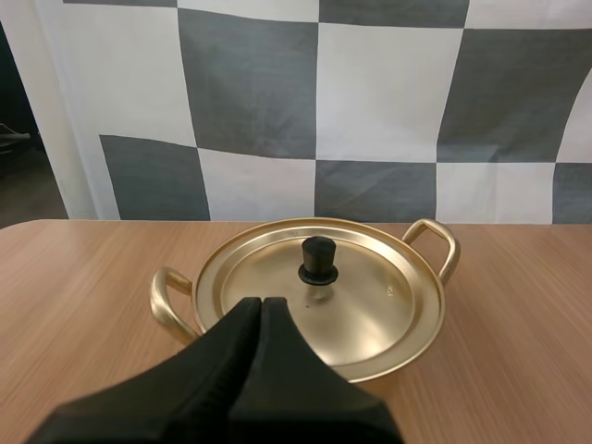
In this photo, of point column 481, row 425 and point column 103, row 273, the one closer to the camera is point column 481, row 425.
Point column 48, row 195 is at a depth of 208 centimeters.
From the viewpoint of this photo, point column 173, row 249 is 41 centimeters away.
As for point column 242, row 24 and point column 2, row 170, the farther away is point column 2, row 170.
